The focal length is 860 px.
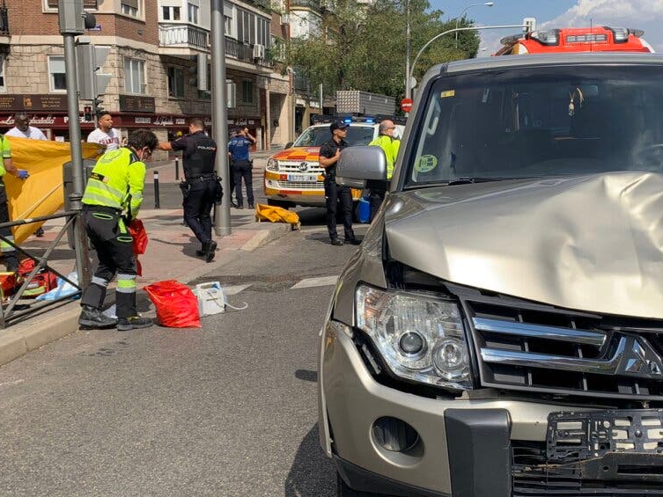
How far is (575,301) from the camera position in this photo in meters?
2.44

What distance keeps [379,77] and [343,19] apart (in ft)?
14.6

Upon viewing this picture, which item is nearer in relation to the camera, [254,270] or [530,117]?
[530,117]

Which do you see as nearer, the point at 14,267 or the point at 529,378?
the point at 529,378

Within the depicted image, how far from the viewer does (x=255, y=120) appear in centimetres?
5434

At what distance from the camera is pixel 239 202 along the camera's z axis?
60.7 feet

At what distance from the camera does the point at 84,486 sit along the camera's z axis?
4.01 meters

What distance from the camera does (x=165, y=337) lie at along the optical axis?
731 centimetres

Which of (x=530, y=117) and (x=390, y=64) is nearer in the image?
(x=530, y=117)

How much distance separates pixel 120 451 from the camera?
4.47m

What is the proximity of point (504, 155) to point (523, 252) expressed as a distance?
160 cm

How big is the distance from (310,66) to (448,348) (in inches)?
1538

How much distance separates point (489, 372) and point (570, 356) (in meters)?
0.23

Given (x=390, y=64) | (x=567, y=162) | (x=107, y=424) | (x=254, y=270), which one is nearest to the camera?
(x=567, y=162)

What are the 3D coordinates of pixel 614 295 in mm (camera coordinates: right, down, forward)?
(809, 134, 2450)

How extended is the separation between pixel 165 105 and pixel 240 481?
39.8 metres

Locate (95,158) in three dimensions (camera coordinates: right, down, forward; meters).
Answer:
(-2.81, -1.07, 10.39)

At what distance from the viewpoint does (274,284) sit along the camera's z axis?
9.88m

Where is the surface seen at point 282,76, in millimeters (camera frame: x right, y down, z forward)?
(-3307, -11547, 58730)

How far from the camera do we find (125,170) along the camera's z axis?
285 inches

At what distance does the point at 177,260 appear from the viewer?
1153 cm

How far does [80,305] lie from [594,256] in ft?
20.4

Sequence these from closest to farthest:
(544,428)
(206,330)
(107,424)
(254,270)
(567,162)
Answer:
(544,428) < (567,162) < (107,424) < (206,330) < (254,270)
